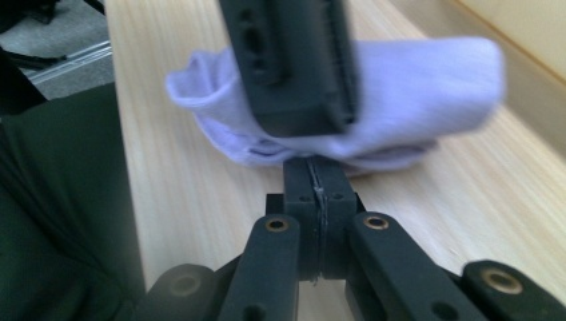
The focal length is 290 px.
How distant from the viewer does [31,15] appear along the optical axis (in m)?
1.266

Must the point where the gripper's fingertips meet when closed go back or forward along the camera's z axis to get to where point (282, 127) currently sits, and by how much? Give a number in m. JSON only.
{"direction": "back", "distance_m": 0.035}

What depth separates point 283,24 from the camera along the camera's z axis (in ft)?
0.205

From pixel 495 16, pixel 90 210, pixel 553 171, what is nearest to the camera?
pixel 553 171

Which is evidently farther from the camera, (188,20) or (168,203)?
(188,20)

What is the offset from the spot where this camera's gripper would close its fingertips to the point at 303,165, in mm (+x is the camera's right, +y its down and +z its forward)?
(-2, -5, -24)

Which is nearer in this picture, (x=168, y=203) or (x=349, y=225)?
(x=349, y=225)

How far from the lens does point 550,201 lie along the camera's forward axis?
0.103m

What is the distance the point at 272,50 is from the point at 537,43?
129 mm

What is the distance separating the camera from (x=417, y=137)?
0.285 feet

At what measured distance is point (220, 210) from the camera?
0.380 ft

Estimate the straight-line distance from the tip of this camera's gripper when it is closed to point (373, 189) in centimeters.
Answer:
2.7

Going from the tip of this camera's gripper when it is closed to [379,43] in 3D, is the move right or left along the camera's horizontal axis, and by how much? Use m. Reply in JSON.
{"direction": "right", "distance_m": 0.022}

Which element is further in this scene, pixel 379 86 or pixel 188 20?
pixel 188 20

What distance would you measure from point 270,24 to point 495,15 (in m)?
0.131

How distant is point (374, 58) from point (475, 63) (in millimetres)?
28

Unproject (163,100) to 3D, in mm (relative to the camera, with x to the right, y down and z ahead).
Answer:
(-60, -30, 146)

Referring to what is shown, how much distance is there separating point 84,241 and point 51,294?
0.049 m

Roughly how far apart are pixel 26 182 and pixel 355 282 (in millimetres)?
269

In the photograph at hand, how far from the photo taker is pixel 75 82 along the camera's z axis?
3.449ft

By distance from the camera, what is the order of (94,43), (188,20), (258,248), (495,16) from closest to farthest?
1. (258,248)
2. (495,16)
3. (188,20)
4. (94,43)

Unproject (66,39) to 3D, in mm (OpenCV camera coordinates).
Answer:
(-882, -491, 1173)

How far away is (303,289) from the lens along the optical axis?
0.098m

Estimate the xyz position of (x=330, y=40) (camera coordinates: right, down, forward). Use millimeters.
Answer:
(12, -30, 74)

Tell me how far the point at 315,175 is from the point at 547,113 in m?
0.109

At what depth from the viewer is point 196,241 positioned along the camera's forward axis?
0.364ft

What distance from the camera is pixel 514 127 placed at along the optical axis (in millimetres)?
117
